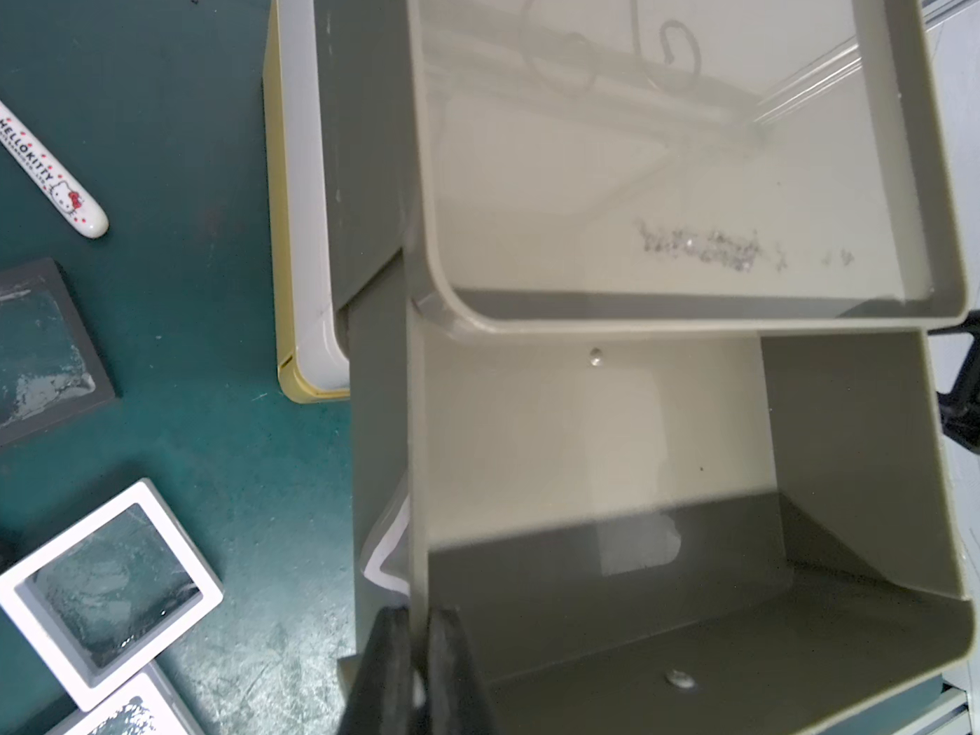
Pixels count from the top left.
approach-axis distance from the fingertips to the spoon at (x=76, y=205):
18 centimetres
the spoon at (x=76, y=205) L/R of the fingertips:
Left
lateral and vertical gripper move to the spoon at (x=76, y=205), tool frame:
17 centimetres left, 5 centimetres up
